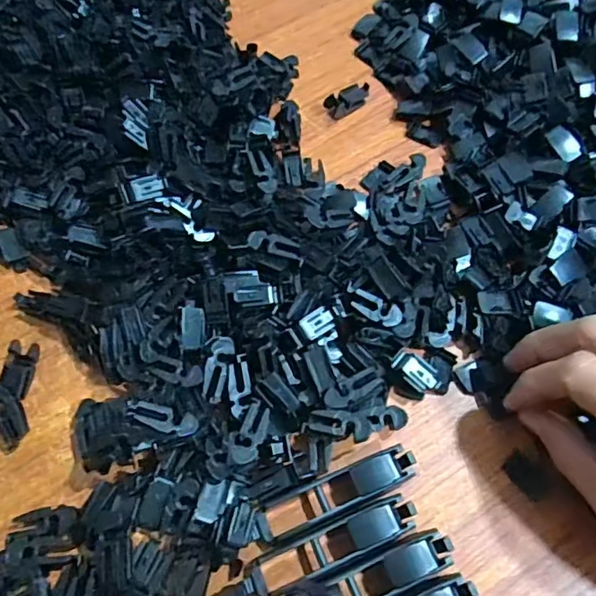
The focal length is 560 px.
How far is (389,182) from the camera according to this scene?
30.8 cm

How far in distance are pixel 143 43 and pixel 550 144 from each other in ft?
0.757

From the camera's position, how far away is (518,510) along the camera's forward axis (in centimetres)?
24.2

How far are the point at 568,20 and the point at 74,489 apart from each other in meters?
0.354

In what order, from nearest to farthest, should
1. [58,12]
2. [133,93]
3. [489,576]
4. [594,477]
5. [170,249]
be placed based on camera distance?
[594,477], [489,576], [170,249], [133,93], [58,12]

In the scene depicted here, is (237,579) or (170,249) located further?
(170,249)

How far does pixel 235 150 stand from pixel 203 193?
0.100 ft

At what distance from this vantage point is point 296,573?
23.3 centimetres

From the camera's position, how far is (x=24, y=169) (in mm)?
299

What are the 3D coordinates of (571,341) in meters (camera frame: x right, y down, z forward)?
(0.109, 0.017, 0.221)

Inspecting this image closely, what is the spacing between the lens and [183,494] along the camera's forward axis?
233mm

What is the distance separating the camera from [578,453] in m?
0.218

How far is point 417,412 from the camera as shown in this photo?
26.2 centimetres

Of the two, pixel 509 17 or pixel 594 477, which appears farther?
pixel 509 17

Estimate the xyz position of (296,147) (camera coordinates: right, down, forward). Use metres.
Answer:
(-0.001, -0.086, 0.320)

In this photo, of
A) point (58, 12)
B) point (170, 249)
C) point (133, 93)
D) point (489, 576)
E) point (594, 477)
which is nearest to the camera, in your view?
point (594, 477)

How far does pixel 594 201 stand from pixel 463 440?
0.139 m

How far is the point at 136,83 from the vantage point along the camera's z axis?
303 millimetres

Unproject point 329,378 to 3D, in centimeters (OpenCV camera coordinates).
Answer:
(1.4, 3.6, 24.8)

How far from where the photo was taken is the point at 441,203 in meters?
0.304

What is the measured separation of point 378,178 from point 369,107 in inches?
2.21

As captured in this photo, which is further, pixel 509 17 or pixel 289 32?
pixel 289 32

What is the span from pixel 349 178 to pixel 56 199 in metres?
0.159
